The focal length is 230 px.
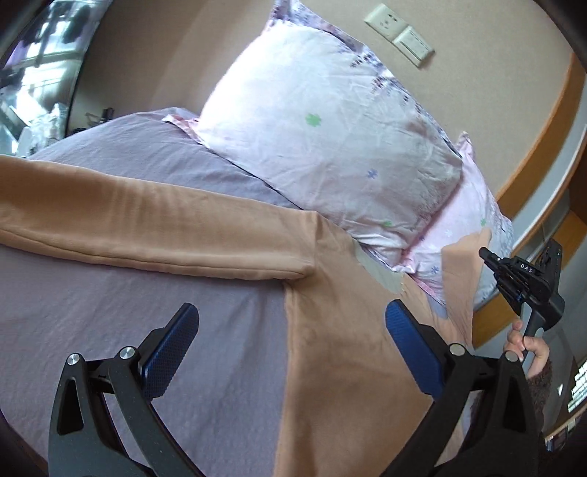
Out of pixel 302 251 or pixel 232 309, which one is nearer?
pixel 232 309

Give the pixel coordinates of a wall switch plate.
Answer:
(396, 30)

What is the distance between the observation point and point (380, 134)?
335 millimetres

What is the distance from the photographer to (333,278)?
0.291m

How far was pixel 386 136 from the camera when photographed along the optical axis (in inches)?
13.31

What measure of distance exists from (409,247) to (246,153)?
1.458 ft

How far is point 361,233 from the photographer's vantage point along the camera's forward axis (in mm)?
439

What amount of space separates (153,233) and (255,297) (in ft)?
0.365

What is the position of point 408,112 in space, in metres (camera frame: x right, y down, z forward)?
(0.216, -0.234, 0.333)

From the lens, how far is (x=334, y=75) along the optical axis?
305 mm

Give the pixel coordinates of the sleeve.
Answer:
(462,264)

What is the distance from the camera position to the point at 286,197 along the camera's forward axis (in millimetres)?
390

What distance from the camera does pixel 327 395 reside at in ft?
0.536

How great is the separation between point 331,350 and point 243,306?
98 millimetres

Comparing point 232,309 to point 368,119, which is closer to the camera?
point 232,309

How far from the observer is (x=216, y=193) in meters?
0.271

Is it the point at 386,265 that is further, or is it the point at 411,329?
the point at 386,265

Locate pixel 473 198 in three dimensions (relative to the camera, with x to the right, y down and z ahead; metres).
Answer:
(0.479, -0.106, 0.451)

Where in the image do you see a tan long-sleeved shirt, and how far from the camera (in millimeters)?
(341, 352), 212 millimeters

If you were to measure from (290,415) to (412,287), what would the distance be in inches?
17.49

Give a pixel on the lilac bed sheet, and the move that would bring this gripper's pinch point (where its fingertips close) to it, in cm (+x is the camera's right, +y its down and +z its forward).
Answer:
(109,293), offset (-12.9, 0.4, -1.2)
